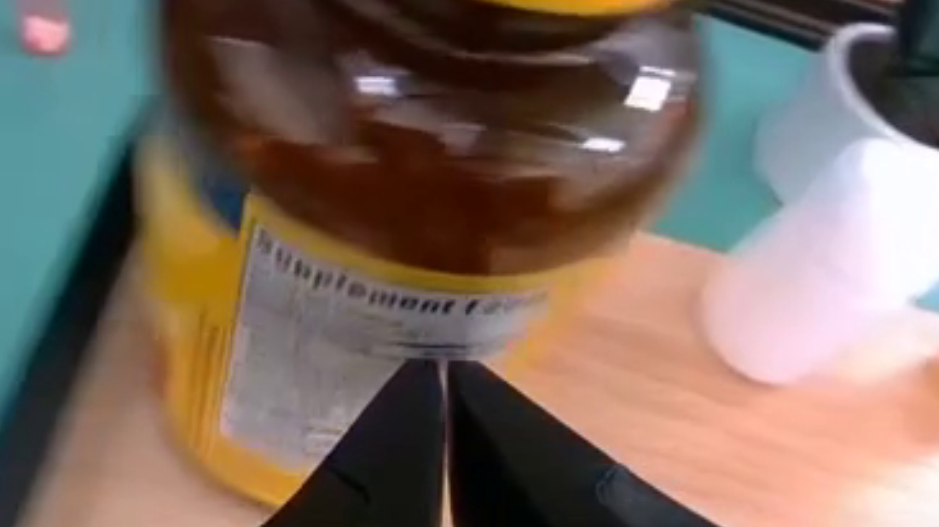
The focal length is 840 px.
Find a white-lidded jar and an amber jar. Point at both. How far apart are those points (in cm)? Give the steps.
White-lidded jar: pixel (886, 226), depth ≈ 16.4 cm
Amber jar: pixel (420, 141), depth ≈ 10.4 cm
Gap across the image ≈ 9.5 cm
Depth gap = 16.4 - 10.4 = 6.0 cm
Total distance = √(gap across the image² + depth gap²) = √(9.5² + 6.0²) = 11.2 cm
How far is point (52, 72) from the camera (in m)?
0.394
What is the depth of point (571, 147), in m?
0.108
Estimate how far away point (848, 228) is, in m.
0.168
